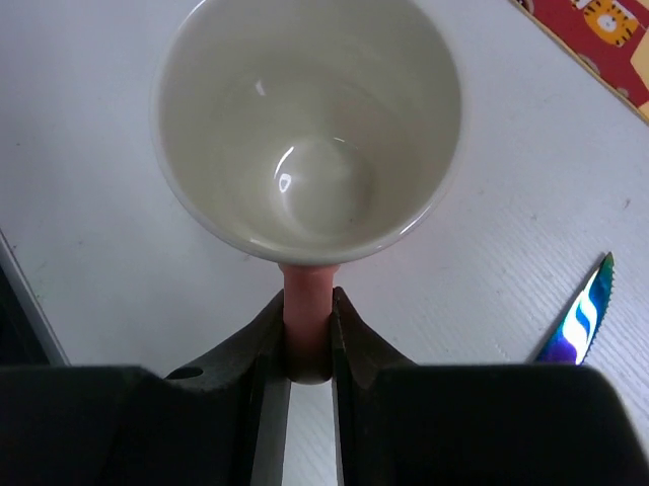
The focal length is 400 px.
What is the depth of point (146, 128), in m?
0.230
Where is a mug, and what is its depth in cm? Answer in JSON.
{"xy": [307, 116], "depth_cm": 14.5}
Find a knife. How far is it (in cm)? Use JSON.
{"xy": [569, 343], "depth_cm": 17.5}
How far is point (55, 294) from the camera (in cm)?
22.4
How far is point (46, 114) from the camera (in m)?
0.244
